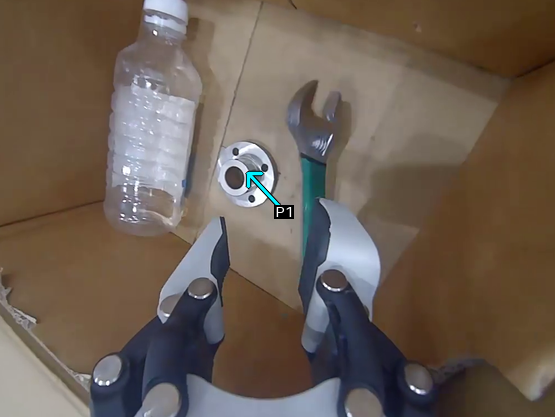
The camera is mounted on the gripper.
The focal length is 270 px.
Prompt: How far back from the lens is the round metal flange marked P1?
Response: 21.0 cm

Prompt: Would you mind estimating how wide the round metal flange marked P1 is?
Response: 4.8 cm

